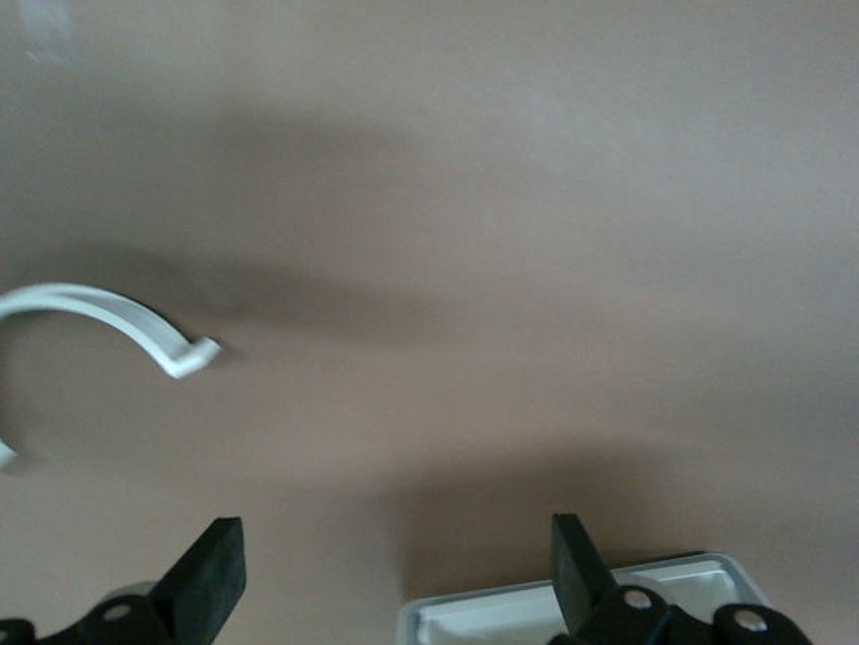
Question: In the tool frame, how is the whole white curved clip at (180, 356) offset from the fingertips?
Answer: 151 millimetres to the left / 30 millimetres up / 167 millimetres forward

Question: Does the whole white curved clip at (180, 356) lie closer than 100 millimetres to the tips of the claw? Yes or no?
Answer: No

